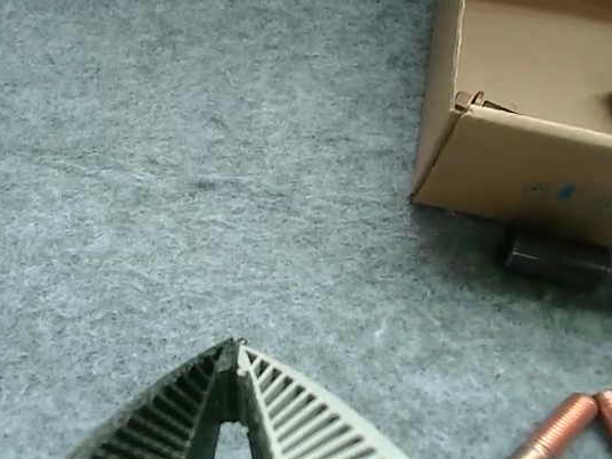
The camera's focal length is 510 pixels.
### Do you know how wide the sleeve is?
0.6 inches

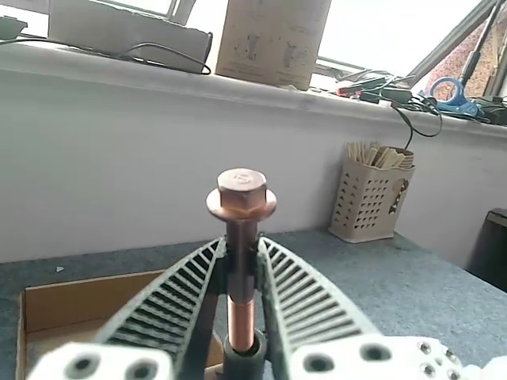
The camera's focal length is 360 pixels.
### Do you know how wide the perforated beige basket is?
5.4 inches

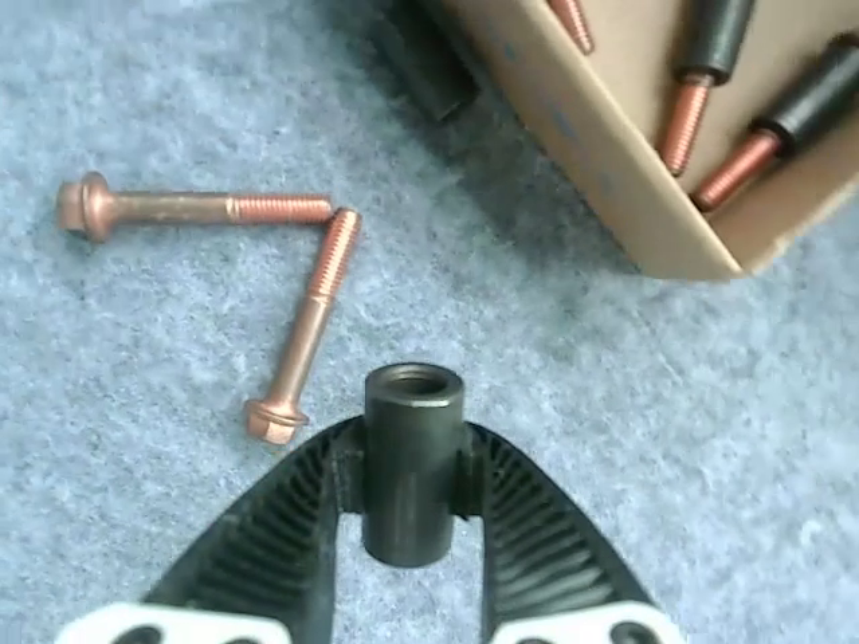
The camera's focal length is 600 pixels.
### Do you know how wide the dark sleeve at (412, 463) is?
0.7 inches

